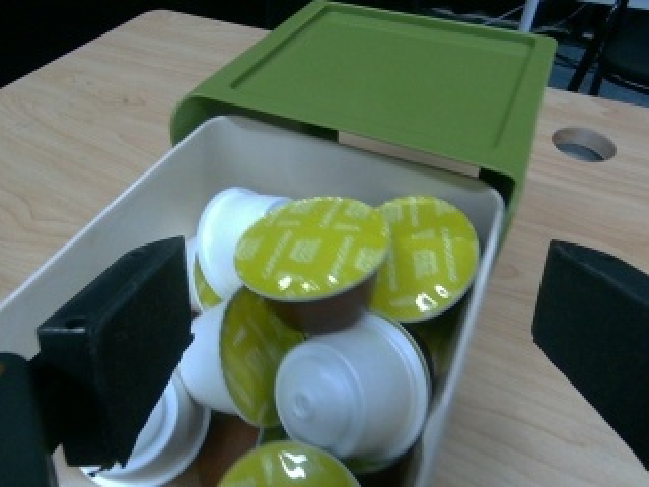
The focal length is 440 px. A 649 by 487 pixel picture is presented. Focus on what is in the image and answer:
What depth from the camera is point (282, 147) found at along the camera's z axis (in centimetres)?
19.3

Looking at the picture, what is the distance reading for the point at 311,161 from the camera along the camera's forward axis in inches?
7.56

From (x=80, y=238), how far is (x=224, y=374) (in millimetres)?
70

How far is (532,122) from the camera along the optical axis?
0.170 m

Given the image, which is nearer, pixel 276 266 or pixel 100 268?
pixel 276 266

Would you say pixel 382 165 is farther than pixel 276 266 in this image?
Yes

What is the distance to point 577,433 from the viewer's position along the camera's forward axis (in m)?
0.217

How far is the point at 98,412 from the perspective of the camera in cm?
6.0

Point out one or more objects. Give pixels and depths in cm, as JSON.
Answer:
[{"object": "drawer", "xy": [471, 218], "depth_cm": 17.0}]

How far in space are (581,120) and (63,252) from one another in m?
0.421

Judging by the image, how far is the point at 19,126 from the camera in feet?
1.321

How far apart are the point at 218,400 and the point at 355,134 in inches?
4.25

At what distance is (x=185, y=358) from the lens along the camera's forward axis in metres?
0.158

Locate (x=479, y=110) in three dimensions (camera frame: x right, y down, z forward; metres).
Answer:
(0.064, -0.055, 0.182)

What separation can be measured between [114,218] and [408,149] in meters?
0.115

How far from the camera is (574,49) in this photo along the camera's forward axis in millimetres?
1764

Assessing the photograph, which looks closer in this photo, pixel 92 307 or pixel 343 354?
pixel 92 307

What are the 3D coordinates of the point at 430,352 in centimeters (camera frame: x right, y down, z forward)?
(3.9, 4.0, 16.1)
